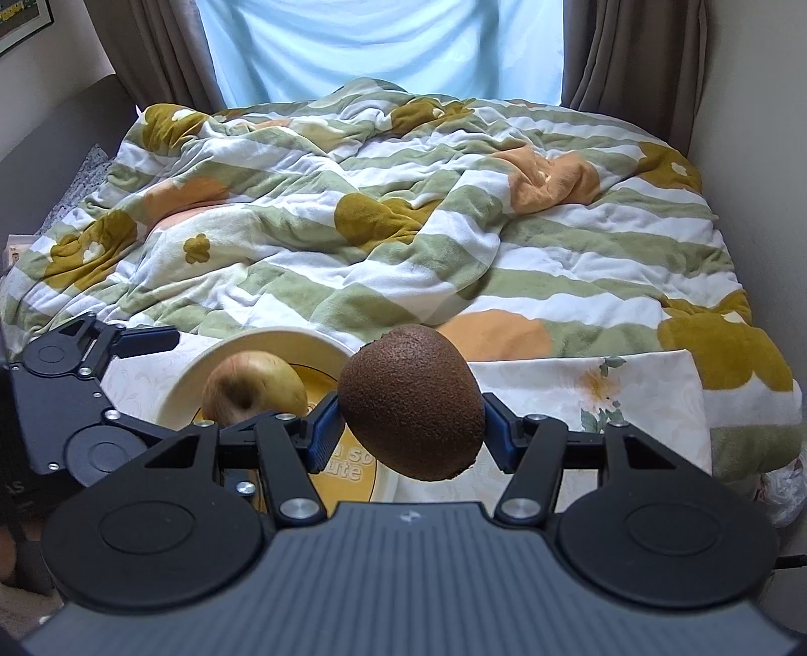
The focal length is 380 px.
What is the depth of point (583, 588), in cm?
3.6
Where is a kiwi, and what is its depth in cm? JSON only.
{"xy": [410, 399], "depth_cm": 10.8}
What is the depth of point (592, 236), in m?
0.59
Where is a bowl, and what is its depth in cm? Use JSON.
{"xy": [354, 475], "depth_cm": 22.3}
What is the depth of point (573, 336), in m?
0.42
